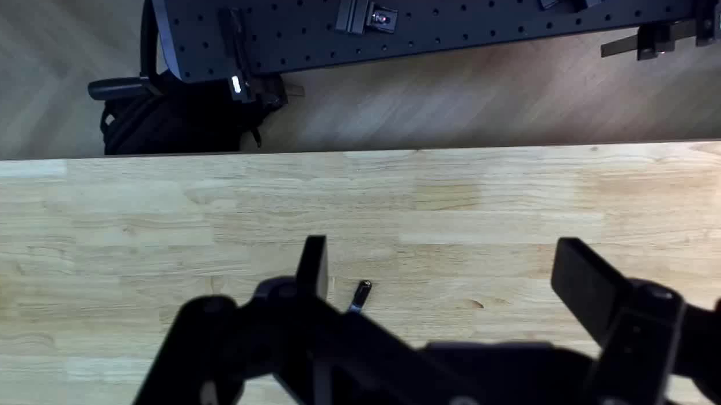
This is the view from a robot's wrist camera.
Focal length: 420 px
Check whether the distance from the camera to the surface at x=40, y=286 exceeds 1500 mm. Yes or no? No
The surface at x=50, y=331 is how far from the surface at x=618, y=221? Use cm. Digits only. 91.3
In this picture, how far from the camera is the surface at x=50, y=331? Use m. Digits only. 0.724
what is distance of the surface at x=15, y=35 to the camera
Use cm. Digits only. 132.8
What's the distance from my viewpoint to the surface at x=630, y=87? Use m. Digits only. 1.192
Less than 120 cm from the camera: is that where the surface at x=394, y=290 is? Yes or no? Yes
